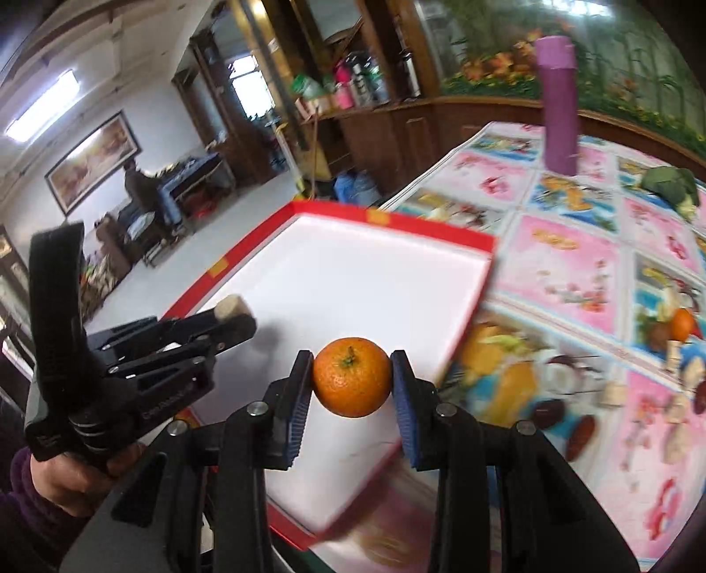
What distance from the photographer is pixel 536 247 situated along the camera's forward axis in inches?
8.71

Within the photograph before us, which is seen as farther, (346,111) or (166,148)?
(166,148)

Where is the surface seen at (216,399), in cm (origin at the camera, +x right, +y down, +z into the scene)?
(-11.1, 9.0, 19.4)

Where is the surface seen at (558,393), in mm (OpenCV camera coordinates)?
(136, 67, 129)

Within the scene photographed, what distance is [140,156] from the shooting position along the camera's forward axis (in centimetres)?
313.3

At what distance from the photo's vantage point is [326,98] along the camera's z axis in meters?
1.53

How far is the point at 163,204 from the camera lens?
2686mm

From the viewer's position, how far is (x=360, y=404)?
0.334 feet

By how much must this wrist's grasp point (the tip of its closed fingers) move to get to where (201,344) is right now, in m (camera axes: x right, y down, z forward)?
(-0.085, -0.006, 0.005)

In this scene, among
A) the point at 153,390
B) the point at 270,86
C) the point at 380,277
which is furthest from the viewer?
the point at 270,86

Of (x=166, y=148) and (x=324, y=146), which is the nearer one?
(x=324, y=146)

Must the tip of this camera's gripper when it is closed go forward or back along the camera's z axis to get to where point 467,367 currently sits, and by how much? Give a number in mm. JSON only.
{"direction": "forward", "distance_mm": 40}

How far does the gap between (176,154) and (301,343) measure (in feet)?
16.86

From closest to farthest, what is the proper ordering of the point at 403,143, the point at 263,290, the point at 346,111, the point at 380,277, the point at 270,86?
the point at 380,277, the point at 263,290, the point at 403,143, the point at 346,111, the point at 270,86

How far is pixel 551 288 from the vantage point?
0.18m

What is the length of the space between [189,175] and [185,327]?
3.60 metres

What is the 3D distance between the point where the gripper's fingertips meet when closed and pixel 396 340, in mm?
73

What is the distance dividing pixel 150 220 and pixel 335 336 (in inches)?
139.93

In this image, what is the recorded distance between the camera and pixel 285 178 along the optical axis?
3.25 m

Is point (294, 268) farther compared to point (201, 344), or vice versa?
point (294, 268)

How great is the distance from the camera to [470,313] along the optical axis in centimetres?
17.0

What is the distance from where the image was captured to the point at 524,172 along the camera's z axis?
32.4cm

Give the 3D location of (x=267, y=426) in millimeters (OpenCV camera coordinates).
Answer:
(-25, 41, 73)

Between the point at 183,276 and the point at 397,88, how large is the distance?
7.653 ft

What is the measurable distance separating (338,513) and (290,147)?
2.44 metres

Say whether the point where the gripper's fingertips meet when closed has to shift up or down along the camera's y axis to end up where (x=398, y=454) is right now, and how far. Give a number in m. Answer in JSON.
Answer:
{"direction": "down", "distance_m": 0.063}

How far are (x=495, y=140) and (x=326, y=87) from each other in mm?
1733
